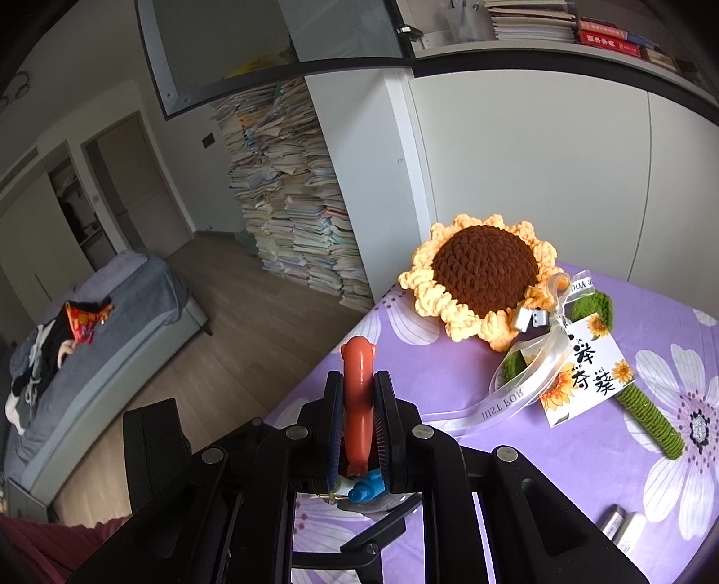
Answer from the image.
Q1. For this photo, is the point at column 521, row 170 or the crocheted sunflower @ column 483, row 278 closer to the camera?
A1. the crocheted sunflower @ column 483, row 278

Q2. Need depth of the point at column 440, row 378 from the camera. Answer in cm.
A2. 27 centimeters

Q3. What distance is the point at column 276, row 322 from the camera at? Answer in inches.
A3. 51 inches

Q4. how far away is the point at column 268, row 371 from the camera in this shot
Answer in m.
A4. 1.07 meters

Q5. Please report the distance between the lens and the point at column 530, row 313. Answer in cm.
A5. 24 centimeters

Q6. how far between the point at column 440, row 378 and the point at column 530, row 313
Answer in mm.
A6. 115 millimeters

